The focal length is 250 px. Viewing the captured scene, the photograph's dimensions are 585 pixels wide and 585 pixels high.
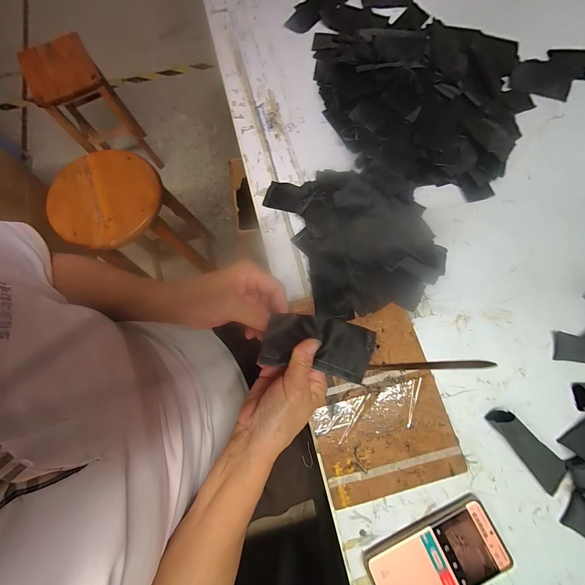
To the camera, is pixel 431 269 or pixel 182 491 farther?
pixel 431 269

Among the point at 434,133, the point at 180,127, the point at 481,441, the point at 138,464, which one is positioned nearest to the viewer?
the point at 138,464

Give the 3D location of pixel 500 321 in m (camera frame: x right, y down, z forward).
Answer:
(0.313, 0.044, 0.376)

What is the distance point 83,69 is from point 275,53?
0.969m

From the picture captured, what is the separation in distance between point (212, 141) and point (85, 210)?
3.375 ft

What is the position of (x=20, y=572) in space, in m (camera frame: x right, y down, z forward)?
(-0.140, 0.144, 0.129)

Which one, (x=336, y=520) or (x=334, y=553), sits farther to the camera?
(x=334, y=553)

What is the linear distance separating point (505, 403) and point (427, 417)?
0.116 metres

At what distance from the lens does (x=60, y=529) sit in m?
0.145

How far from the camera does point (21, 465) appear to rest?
13.8 centimetres

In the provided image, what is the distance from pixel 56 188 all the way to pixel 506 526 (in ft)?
3.568

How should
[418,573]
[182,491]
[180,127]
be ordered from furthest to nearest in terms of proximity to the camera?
[180,127], [418,573], [182,491]

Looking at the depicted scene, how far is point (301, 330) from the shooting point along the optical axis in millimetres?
233

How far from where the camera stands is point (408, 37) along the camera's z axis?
0.412 metres

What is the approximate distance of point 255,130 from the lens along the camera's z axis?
0.481 metres

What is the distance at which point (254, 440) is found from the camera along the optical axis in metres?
0.213

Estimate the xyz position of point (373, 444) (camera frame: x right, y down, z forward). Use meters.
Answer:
(0.107, 0.198, 0.327)

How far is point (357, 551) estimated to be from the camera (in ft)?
1.003

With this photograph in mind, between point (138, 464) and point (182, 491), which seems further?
point (182, 491)

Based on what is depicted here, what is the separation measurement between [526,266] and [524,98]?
1.182ft

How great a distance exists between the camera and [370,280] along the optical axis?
14.88 inches

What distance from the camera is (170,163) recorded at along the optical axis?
4.670ft

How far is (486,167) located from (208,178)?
1.329 meters
